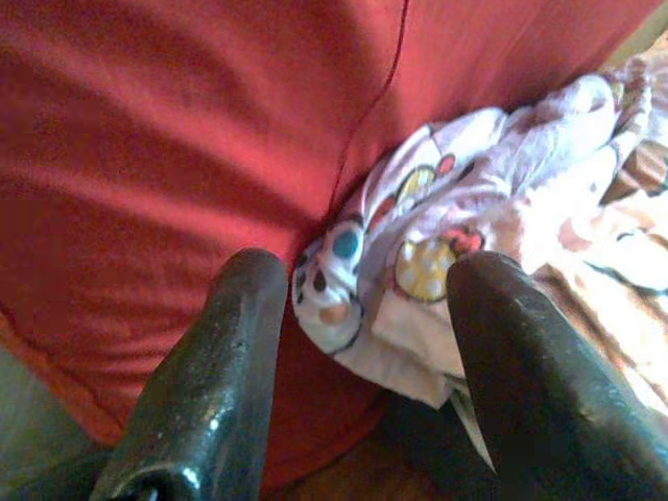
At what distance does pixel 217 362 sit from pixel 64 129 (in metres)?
0.165

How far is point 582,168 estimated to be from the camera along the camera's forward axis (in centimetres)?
45.6

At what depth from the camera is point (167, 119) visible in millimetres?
199

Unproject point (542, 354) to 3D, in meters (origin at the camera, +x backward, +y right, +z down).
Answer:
(-0.063, 0.032, 0.016)

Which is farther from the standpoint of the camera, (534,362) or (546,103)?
(546,103)

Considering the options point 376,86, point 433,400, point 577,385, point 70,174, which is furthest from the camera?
point 433,400

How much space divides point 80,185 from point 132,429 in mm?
182

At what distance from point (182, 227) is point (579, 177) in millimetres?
413

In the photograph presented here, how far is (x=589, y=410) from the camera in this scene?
0.055 metres

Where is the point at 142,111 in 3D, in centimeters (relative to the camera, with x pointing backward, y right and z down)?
(-18.8, -8.6, -6.3)

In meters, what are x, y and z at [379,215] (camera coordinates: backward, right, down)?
(-0.420, 0.046, -0.035)

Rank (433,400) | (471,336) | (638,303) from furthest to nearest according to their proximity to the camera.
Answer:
(433,400) → (638,303) → (471,336)

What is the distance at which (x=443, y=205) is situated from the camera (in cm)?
42.7

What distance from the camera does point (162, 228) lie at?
9.92 inches

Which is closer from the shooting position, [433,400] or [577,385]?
[577,385]

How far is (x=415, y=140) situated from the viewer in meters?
0.457

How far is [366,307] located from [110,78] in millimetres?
304

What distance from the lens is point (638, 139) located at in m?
0.540

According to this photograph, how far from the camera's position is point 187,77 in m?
0.189

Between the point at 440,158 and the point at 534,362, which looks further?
the point at 440,158

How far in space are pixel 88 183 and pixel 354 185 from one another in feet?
0.889

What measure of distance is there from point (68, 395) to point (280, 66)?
328 mm

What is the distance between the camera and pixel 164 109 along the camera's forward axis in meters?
0.193
